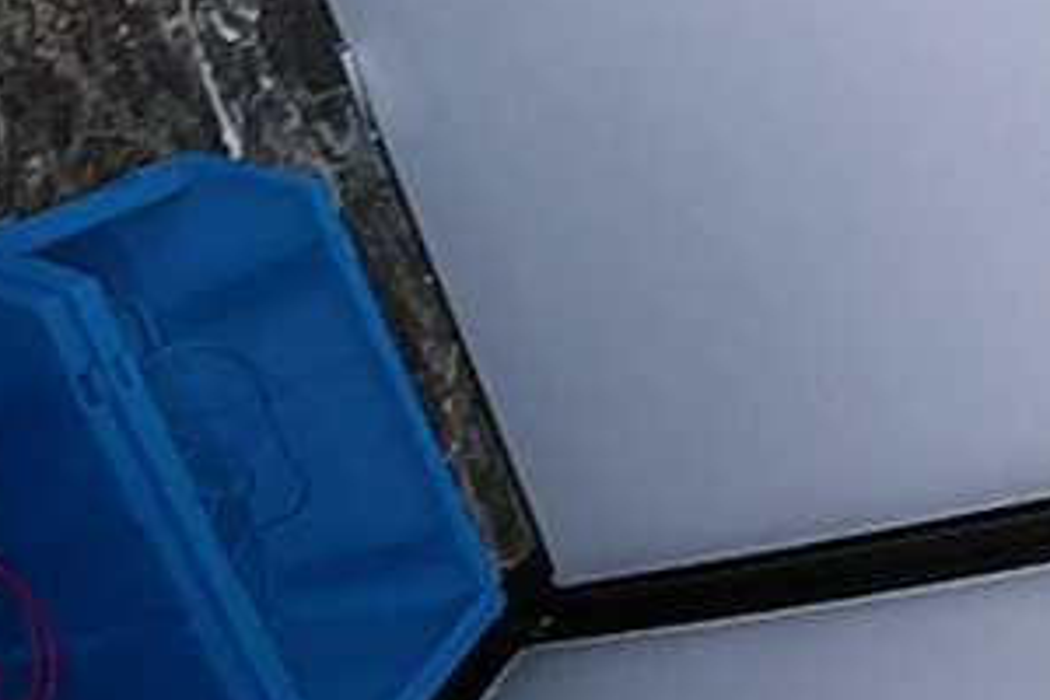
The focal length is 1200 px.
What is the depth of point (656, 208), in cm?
70.8
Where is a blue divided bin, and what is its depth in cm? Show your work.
Pixel: (243, 316)
Edges: (120, 182), (445, 676)
Size in the image = sqrt((445 - 120)^2 + (676 - 182)^2) = 591 px
Physical size: about 24.2 cm
Depth = focal length * physical size / size in the image = 1200 * 24.2 / 591 = 49.1 cm
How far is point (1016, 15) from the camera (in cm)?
57.6
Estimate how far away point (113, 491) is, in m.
0.370
